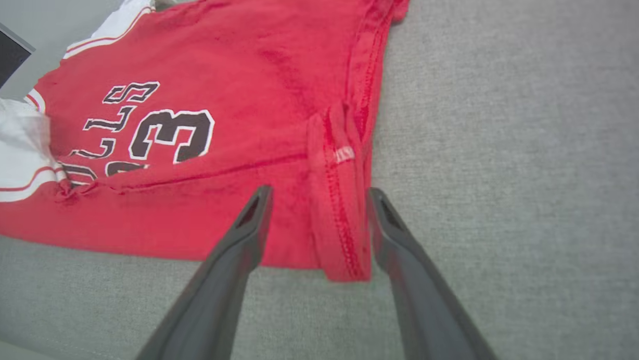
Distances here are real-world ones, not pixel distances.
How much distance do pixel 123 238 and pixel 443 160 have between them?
211mm

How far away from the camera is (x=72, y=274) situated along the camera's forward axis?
17.9cm

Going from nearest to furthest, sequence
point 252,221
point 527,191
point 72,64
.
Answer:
point 252,221, point 527,191, point 72,64

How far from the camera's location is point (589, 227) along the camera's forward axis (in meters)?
0.10

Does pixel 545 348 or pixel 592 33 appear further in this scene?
pixel 592 33

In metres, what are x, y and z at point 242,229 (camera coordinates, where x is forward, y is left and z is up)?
(0.083, 0.025, -0.016)

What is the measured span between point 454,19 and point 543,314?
0.17 m

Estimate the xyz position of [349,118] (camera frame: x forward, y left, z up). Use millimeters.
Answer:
(126, -15, 31)

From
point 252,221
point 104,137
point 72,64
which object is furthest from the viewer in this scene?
point 72,64

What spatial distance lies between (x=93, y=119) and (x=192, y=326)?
10.43 inches

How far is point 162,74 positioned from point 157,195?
0.12 metres

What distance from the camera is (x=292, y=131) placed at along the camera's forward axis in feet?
0.46

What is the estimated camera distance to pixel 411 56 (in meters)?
0.16

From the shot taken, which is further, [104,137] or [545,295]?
[104,137]

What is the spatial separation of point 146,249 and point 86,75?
0.780 ft

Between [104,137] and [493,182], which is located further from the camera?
[104,137]

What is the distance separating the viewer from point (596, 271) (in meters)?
0.10

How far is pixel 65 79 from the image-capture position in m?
0.28

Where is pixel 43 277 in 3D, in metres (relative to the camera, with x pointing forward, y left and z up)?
(0.186, 0.213, -0.075)

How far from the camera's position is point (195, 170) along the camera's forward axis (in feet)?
0.52

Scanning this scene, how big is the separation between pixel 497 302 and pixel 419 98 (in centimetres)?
10.8

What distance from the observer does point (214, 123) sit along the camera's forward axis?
179 mm

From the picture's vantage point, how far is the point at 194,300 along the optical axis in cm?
6.2
